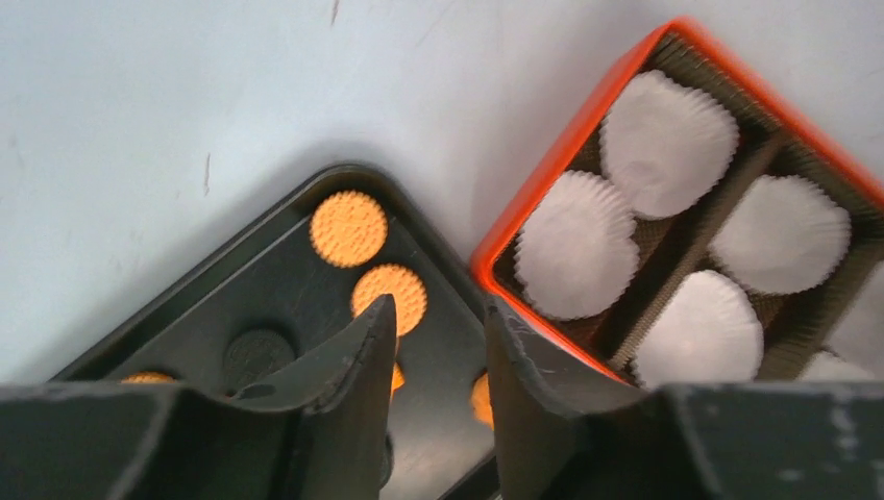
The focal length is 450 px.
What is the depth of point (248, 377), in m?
0.296
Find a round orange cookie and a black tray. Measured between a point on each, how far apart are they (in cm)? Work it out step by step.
Round orange cookie: pixel (348, 221), depth: about 29.8 cm
Black tray: pixel (265, 285), depth: about 29.8 cm
Gap in the image plane: about 7.0 cm
Depth gap = 29.8 - 29.8 = 0.0 cm
Total distance = sqrt(gap in the image plane^2 + depth gap^2) = sqrt(7.0^2 + 0.0^2) = 7.0 cm
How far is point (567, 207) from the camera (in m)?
0.310
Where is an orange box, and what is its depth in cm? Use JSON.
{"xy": [683, 26], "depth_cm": 26.5}
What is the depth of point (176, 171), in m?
0.292
